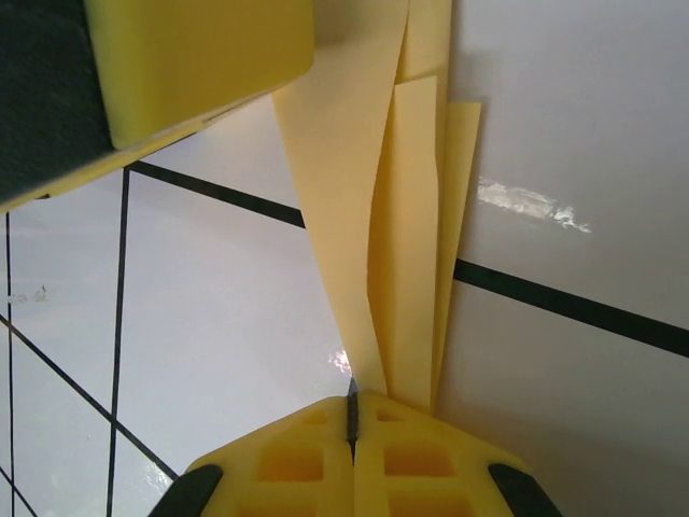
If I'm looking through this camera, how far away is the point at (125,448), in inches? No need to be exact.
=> Its depth is about 6 inches.
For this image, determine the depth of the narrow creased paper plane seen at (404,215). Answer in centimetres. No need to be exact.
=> It's roughly 8 centimetres from the lens.
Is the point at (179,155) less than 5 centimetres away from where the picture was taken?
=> no
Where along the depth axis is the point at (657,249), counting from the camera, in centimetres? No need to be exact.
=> I'd say 6 centimetres.
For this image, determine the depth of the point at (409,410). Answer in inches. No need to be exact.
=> It's about 3 inches away.
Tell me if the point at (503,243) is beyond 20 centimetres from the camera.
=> no
